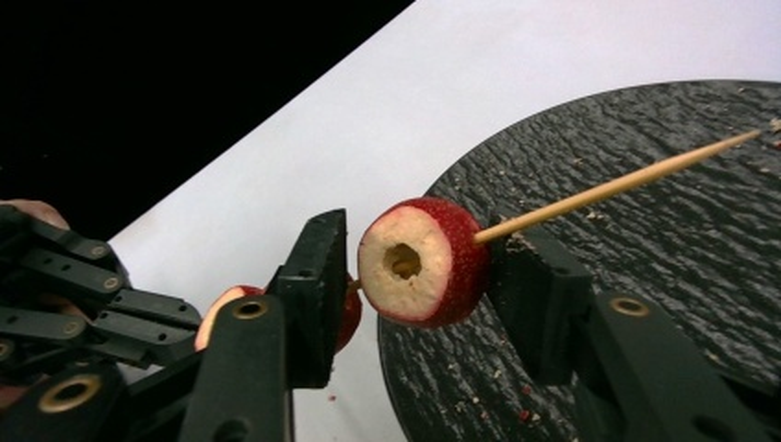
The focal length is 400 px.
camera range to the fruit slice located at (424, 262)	8.9 centimetres
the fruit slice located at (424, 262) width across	3.1 centimetres
